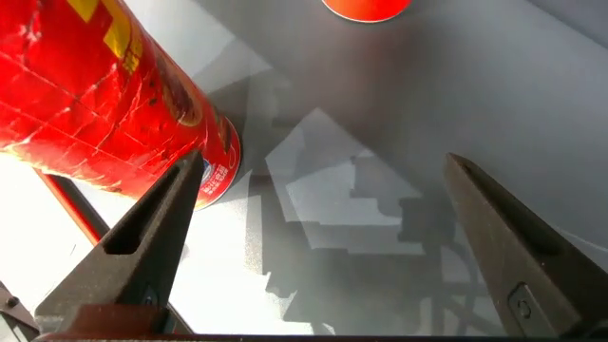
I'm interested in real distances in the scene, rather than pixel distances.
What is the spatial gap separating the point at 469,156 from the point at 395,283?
9.3 centimetres

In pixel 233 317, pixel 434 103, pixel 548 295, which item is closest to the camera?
pixel 548 295

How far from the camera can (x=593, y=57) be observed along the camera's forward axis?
21.0 centimetres

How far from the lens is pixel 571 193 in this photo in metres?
0.187

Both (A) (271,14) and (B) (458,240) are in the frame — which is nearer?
(B) (458,240)

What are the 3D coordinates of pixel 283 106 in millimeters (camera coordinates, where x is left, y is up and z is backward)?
(12, 42, -211)

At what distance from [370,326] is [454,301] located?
49mm

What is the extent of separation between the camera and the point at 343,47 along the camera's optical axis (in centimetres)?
22.4

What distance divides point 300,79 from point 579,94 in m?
0.186

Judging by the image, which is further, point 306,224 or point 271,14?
point 271,14

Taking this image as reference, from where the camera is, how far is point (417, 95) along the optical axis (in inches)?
8.27

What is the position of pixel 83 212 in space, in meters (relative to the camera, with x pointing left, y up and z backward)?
(0.133, -0.026, -0.189)

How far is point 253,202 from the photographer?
0.192m

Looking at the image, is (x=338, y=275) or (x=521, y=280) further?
(x=338, y=275)

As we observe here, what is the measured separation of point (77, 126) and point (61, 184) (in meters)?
0.140

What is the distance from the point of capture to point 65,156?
0.094m

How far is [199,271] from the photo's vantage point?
183 mm

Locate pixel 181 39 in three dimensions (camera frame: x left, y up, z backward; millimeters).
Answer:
(88, 95, -228)

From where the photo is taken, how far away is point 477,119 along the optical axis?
203 millimetres

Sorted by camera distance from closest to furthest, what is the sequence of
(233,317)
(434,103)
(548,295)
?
(548,295) < (233,317) < (434,103)

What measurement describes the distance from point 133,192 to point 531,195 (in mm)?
219

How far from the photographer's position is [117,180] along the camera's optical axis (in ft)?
0.392

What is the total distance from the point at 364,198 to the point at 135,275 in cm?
14.2
